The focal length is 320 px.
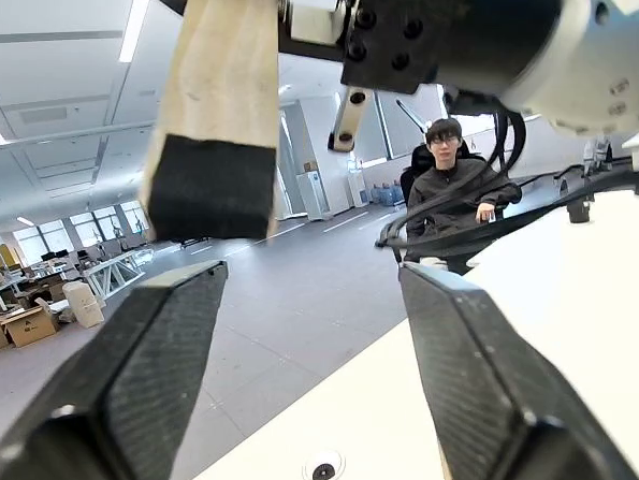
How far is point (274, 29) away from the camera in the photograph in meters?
0.12

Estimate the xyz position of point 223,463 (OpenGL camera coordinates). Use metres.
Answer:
(-0.140, -0.327, -0.462)

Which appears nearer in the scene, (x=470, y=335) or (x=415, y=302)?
(x=470, y=335)

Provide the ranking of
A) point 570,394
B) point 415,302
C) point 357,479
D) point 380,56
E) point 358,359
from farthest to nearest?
1. point 358,359
2. point 357,479
3. point 380,56
4. point 415,302
5. point 570,394

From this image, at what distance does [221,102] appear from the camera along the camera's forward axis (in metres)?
0.11

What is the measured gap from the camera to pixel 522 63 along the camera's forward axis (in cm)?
14.9

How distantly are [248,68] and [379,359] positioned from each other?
579 millimetres

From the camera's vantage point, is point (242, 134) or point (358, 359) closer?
point (242, 134)

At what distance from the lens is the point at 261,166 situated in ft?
0.35

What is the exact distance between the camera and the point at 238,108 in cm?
11.0

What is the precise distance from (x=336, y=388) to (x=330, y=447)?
119 millimetres

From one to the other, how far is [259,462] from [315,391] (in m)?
0.15

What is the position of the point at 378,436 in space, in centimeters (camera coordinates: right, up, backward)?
(8.1, -27.1, -43.6)

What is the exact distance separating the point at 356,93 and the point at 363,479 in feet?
1.40

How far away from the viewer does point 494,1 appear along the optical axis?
5.27 inches

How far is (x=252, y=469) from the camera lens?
43.8cm

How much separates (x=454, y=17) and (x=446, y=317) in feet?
0.39

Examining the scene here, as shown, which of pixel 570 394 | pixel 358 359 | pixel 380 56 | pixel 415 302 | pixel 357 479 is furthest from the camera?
pixel 358 359

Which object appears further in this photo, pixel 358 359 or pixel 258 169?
pixel 358 359

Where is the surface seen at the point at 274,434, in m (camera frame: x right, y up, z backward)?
(-0.070, -0.302, -0.491)

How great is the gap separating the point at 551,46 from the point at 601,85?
0.03 meters

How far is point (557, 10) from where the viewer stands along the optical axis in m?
0.14

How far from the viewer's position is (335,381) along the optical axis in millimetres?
571
